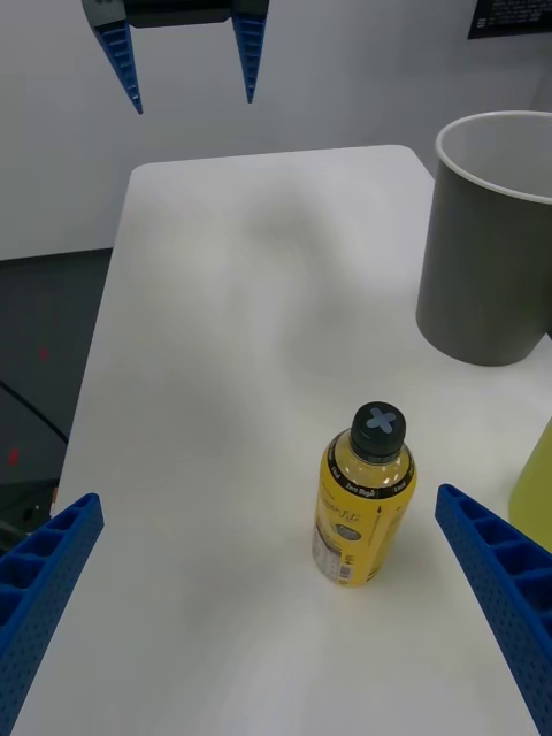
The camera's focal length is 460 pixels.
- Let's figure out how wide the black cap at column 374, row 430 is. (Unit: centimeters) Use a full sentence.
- The width of the black cap at column 374, row 430 is 3.0 cm.
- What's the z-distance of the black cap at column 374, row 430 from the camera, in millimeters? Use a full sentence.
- The range from the camera to the black cap at column 374, row 430 is 256 mm.
